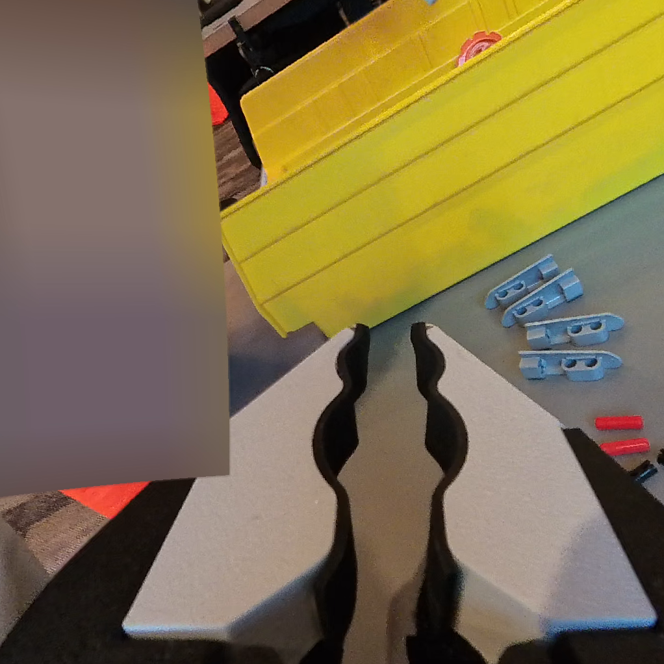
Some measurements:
<question>Tell me the distance from the viewpoint to the spot at pixel (578, 180). (Unit: centimetres) Reply in plain English.</question>
<answer>Around 25.4 cm.</answer>
<question>Could you estimate how far the spot at pixel (518, 477) is from the camera? (Unit: centimetres) Reply in plain English.</question>
<answer>Around 8.0 cm.</answer>
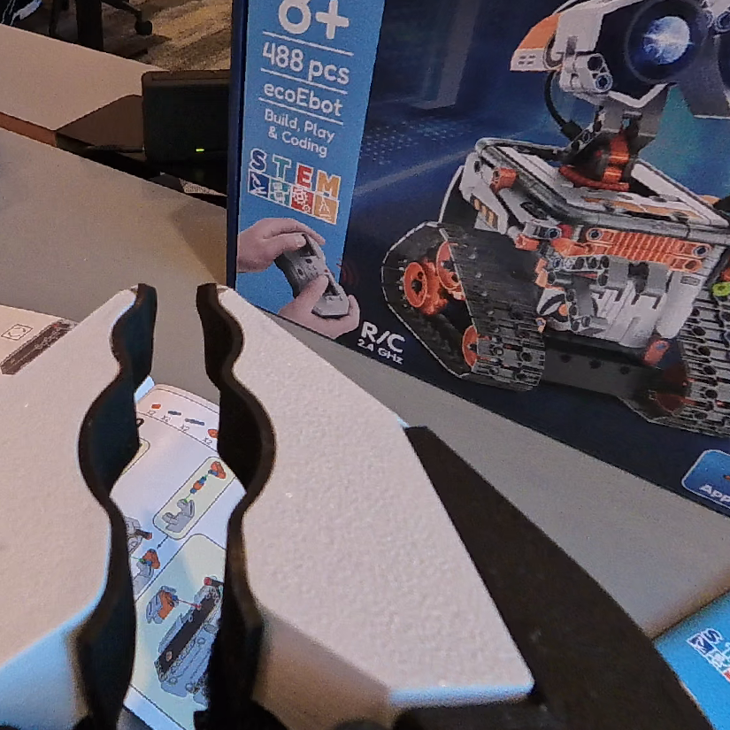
<question>Tell me the distance from the viewpoint to the spot at pixel (299, 653). (Unit: centimetres) Reply in plain English.</question>
<answer>Around 6.9 cm.</answer>
<question>Could you estimate how far the spot at pixel (617, 675) is from the camera? (Unit: centimetres) Reply in plain English.</question>
<answer>Around 7.4 cm.</answer>
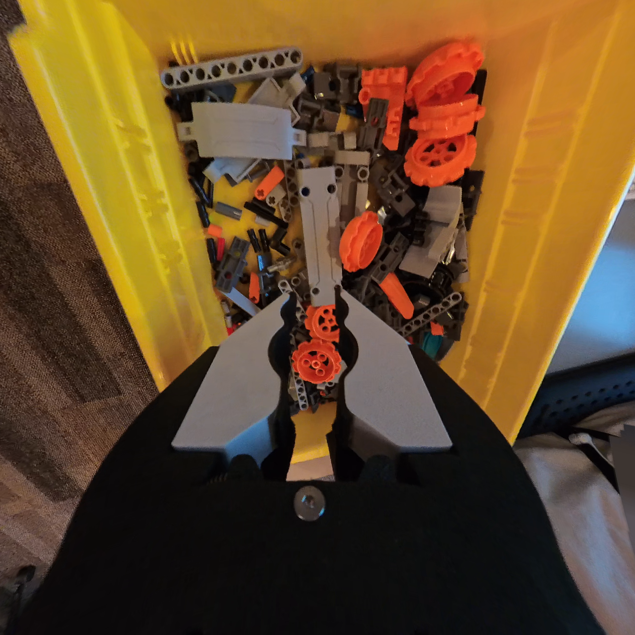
<question>Tell me the distance from the viewpoint to the spot at pixel (363, 352). (Unit: centimetres) Reply in plain English.</question>
<answer>Around 9.1 cm.</answer>
<question>Could you estimate how far the spot at pixel (93, 335) is from the camera? (Unit: centimetres) Reply in plain English.</question>
<answer>Around 88.9 cm.</answer>
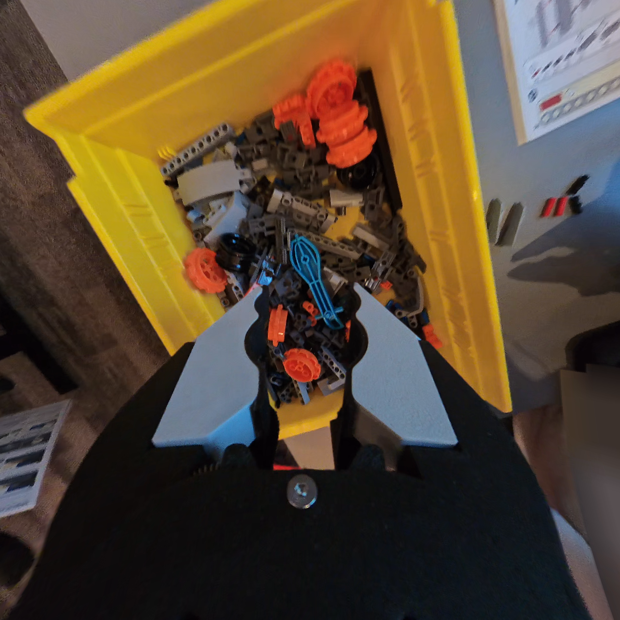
<question>Tell me the distance from the viewpoint to the spot at pixel (56, 163). (Unit: centimetres) Reply in plain English.</question>
<answer>Around 86.9 cm.</answer>
<question>Could you estimate how far the spot at pixel (146, 331) is from the camera? (Unit: centimetres) Reply in plain English.</question>
<answer>Around 106.7 cm.</answer>
